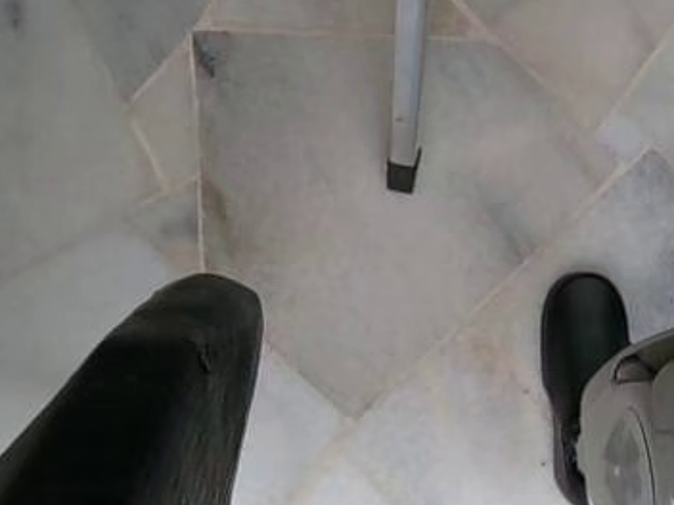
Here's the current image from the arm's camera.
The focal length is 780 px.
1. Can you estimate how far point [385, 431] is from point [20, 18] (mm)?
About 451 millimeters, straight-line.
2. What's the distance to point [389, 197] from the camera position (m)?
About 0.630 meters from the camera.
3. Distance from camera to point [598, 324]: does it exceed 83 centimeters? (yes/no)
no
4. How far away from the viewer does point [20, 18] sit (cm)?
It's roughly 67.1 centimeters from the lens.
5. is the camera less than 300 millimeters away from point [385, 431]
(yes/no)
no
